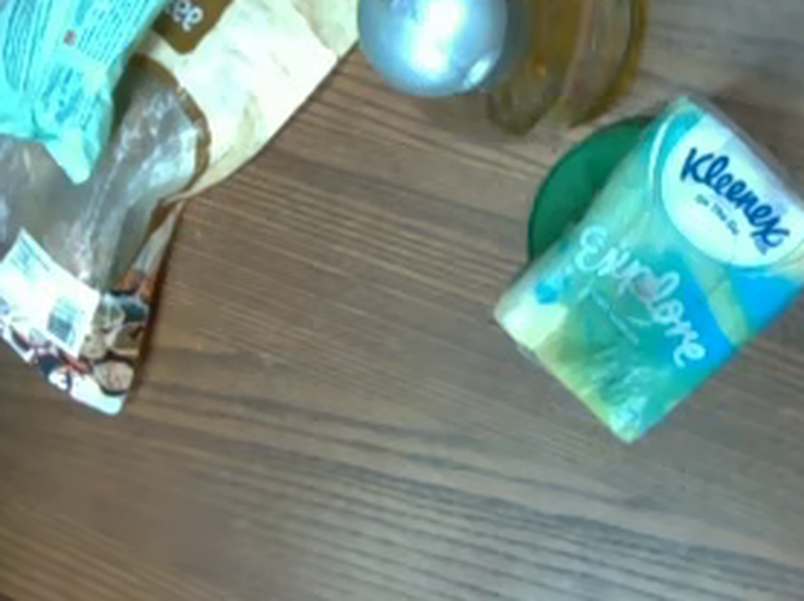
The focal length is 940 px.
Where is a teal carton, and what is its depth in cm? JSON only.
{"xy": [700, 245], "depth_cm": 22.4}
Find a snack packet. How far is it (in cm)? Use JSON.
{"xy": [42, 245], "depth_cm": 39.4}
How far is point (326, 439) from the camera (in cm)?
40.4
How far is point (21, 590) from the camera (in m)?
0.49
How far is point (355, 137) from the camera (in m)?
0.37
